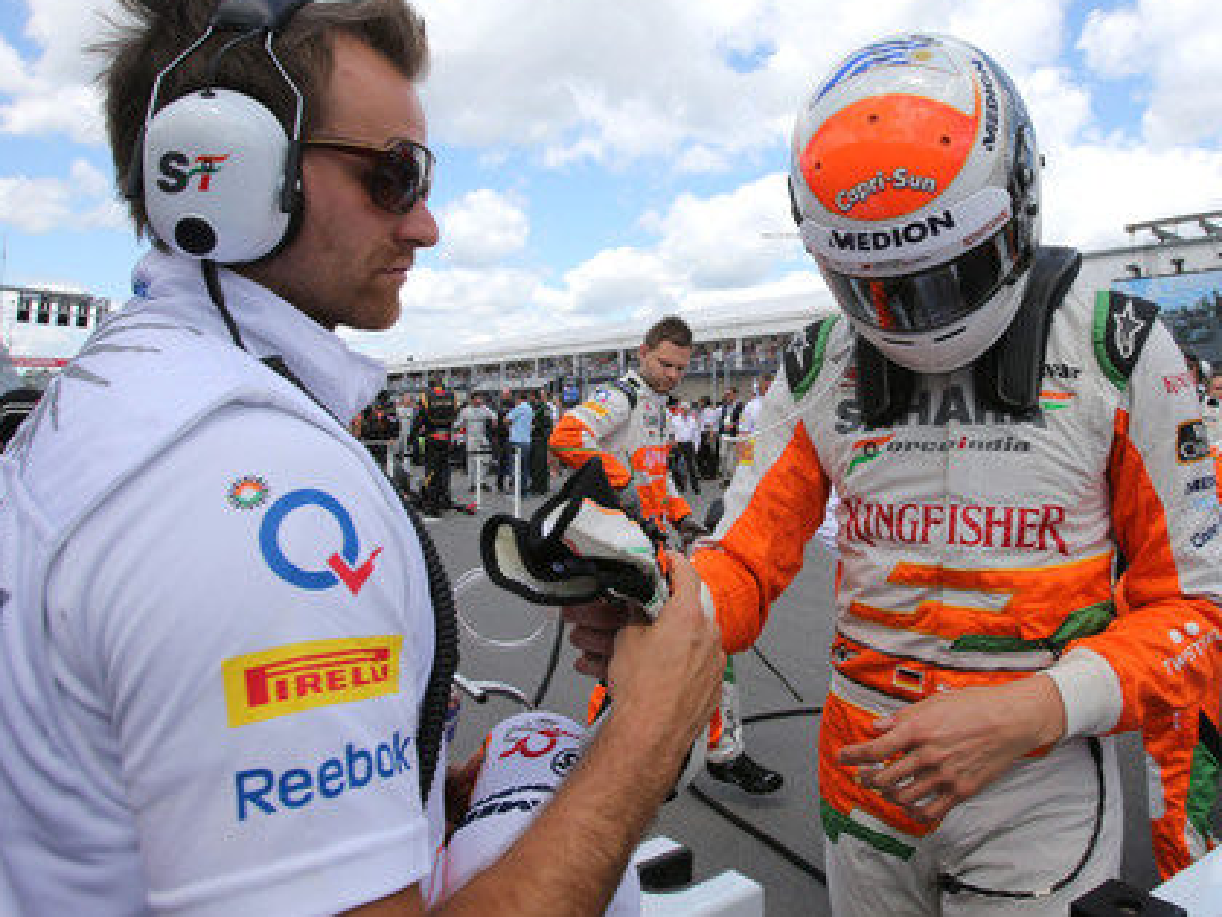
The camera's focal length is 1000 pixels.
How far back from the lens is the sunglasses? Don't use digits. thirty-three inches
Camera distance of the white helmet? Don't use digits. thirty-seven inches
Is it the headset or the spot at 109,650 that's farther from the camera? the headset
